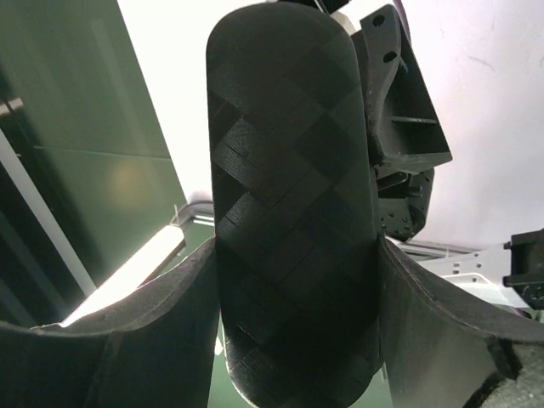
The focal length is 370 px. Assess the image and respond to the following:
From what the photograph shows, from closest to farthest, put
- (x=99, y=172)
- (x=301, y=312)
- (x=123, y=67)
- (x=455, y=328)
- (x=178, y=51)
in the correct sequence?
(x=455, y=328), (x=301, y=312), (x=178, y=51), (x=123, y=67), (x=99, y=172)

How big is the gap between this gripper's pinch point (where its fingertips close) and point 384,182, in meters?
0.113

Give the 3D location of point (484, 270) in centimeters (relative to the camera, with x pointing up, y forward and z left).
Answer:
(-7.9, 40.9, -25.0)

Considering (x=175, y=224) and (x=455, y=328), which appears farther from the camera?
(x=175, y=224)

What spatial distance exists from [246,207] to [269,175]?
0.52 inches

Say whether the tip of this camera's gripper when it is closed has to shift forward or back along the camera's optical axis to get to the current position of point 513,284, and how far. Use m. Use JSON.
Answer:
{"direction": "forward", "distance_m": 0.223}

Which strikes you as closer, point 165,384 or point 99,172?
point 165,384

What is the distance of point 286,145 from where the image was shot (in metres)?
0.122

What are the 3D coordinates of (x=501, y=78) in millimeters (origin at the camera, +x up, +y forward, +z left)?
(205, 562, -375)

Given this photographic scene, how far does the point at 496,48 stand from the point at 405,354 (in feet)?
2.018

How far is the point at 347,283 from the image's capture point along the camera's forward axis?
0.122 m

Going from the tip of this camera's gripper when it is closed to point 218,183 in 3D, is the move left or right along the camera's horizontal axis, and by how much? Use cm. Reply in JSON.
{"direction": "left", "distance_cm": 3.0}

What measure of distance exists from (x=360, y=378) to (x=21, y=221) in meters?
2.446

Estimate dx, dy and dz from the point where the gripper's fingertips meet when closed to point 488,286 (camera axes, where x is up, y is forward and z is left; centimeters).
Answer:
(-7.8, 24.9, -23.7)

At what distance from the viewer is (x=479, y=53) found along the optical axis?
0.556 metres

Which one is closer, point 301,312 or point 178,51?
point 301,312

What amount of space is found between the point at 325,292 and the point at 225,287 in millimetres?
34

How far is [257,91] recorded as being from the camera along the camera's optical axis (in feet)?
0.412

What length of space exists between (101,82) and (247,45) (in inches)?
59.12

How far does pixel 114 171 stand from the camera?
171.5 cm

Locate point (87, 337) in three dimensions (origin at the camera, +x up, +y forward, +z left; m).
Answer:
(-0.019, 0.054, 0.026)

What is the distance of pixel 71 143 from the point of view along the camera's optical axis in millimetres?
1731

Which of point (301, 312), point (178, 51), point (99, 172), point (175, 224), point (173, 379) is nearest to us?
point (173, 379)

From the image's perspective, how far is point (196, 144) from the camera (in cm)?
92.6

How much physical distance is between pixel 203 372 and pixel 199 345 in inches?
0.48

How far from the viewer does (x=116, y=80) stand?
1.393 m

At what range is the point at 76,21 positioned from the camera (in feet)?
4.333
